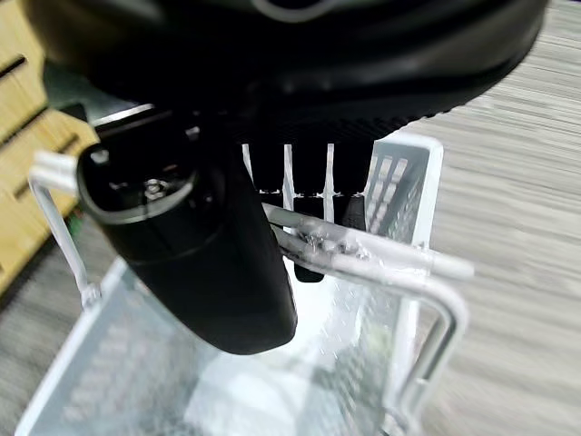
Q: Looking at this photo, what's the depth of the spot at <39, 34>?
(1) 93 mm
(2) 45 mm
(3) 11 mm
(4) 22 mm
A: 2
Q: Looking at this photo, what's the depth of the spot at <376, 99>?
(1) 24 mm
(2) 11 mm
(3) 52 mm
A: 3
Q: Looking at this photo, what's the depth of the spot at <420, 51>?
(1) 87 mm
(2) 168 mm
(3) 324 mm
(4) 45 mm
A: 4
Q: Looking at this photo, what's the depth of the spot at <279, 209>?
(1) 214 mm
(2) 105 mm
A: 2
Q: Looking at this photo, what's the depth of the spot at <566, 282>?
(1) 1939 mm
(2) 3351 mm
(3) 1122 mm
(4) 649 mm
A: 4
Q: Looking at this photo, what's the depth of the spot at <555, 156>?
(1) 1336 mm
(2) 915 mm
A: 2
